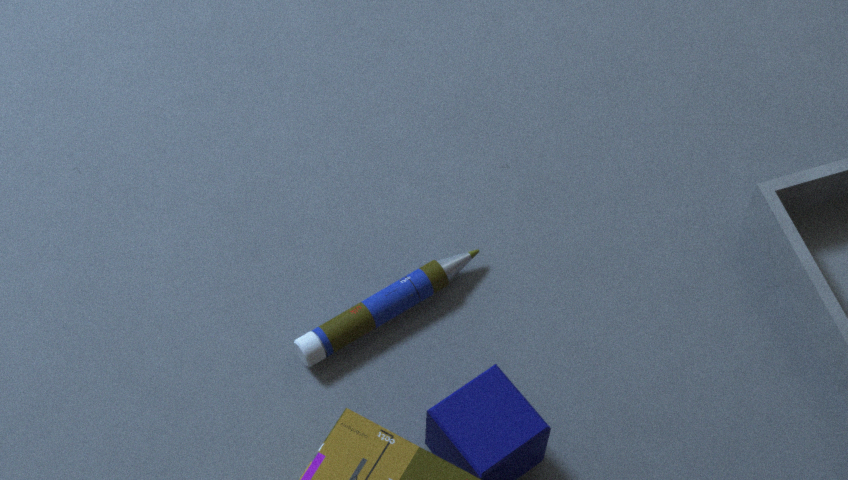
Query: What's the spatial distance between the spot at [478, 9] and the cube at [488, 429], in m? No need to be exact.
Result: 0.28 m
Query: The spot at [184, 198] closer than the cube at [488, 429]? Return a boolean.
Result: False
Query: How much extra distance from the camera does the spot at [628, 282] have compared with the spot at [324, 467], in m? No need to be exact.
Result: 0.10 m
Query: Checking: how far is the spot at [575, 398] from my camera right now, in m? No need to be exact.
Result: 0.64 m
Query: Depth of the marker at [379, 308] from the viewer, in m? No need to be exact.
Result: 0.65 m
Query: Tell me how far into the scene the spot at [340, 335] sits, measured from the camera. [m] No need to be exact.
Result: 0.64 m
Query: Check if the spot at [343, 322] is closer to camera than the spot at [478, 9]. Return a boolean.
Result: True
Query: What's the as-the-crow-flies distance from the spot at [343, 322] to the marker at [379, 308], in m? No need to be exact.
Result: 0.02 m
